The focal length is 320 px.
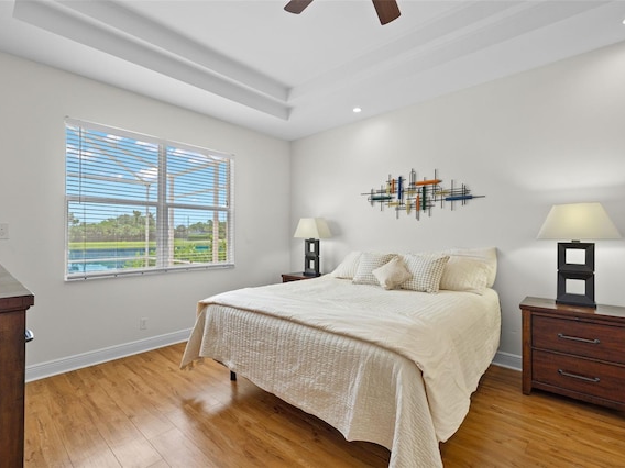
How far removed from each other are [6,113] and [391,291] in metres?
3.35

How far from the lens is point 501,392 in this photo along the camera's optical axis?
2.38 meters

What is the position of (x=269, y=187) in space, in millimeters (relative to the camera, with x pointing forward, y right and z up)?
(4535, -603, 653)

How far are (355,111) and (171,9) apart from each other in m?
2.02

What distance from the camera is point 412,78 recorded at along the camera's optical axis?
288 centimetres

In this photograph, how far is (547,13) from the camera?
2.14 meters

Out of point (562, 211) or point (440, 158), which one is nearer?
point (562, 211)

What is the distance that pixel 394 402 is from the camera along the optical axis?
1.46m

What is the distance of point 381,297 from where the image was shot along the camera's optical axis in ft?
8.13

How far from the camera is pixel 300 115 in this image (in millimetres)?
3806

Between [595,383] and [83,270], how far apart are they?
406cm

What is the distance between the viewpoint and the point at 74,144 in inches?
113

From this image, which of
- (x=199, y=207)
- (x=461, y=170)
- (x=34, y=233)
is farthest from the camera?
(x=199, y=207)

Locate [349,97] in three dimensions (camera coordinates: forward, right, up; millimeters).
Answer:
(3311, 382, 1404)

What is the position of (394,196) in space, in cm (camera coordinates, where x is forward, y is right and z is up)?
(366, 94, 43)

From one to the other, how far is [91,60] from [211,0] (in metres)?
1.13

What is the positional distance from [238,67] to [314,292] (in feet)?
7.51

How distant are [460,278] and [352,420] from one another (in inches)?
66.7

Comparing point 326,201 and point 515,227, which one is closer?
point 515,227

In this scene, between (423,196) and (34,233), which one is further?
(423,196)

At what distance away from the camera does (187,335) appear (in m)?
3.64

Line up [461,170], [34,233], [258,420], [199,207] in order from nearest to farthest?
[258,420] → [34,233] → [461,170] → [199,207]

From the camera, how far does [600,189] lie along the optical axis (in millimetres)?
2458
